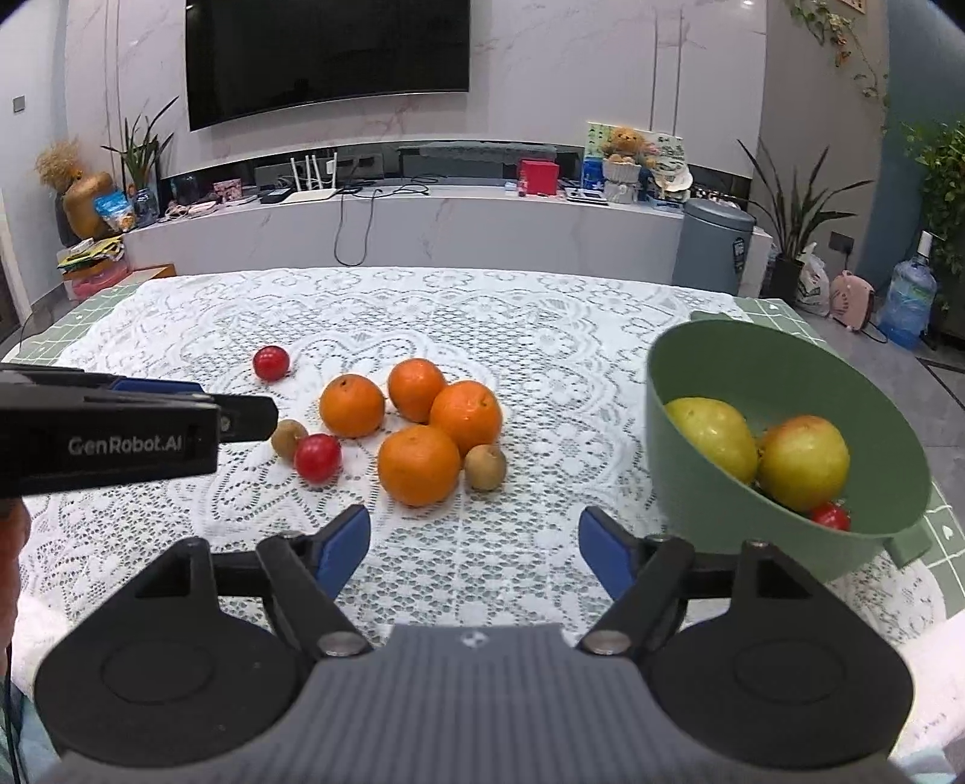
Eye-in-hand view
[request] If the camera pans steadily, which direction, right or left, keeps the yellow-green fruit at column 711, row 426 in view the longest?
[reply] Right
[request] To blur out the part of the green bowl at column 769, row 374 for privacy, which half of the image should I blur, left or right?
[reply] Right
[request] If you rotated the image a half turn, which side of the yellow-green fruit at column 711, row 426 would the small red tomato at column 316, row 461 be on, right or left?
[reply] Right
